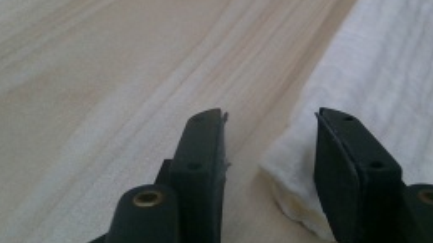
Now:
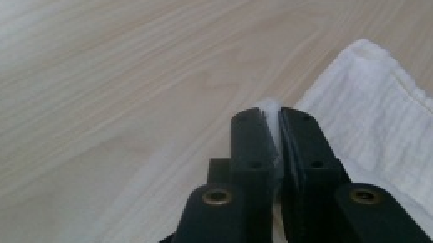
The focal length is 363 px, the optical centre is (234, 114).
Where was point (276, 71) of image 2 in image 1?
out of view
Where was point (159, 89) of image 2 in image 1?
out of view
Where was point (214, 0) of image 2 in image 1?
out of view
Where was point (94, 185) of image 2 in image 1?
[0, 160]
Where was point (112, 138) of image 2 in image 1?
[33, 79]
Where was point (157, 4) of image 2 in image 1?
out of view
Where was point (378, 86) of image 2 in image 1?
out of view
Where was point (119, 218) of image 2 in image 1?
[46, 215]
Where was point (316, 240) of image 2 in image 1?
on the gripper
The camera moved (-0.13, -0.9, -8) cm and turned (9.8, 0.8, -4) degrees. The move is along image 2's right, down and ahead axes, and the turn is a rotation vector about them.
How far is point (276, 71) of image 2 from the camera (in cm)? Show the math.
Match in image 1: out of view, so can't triangulate
Depth ≈ 26.9 cm
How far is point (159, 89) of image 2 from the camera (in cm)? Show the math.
Match in image 1: out of view, so can't triangulate
Depth ≈ 22.8 cm
